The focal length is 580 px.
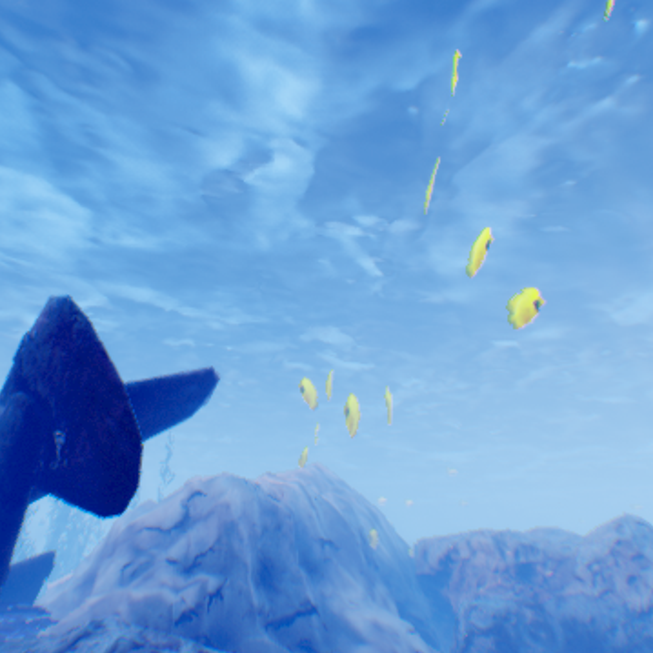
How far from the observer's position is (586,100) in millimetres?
14574

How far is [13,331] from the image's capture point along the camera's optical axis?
1091 inches

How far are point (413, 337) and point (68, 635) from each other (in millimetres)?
23476

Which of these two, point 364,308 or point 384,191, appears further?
point 364,308

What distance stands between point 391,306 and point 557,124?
1153 cm

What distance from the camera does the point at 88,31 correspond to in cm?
1164

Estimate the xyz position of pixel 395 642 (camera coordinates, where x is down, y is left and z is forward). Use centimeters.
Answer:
(465, -94, 991)

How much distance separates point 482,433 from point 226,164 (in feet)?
115

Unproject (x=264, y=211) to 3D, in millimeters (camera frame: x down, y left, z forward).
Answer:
(-3816, 2065, 18584)

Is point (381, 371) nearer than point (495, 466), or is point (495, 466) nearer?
point (381, 371)

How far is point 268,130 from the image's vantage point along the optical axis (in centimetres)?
1496

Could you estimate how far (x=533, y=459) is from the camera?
54.2 metres

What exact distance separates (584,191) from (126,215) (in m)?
14.4

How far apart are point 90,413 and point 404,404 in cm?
3524

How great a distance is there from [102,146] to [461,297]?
51.0ft

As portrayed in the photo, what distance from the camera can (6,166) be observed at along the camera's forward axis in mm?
15848

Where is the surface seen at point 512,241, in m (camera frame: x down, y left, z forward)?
(-3.10, -6.22, 20.73)

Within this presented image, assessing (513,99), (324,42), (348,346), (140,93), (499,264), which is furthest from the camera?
(348,346)

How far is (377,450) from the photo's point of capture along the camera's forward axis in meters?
51.9

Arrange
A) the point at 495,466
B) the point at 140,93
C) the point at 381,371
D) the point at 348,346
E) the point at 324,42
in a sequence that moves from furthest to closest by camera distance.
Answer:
1. the point at 495,466
2. the point at 381,371
3. the point at 348,346
4. the point at 140,93
5. the point at 324,42

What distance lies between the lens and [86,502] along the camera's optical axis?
5134mm

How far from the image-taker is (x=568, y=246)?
2117cm

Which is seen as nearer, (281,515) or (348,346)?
(281,515)
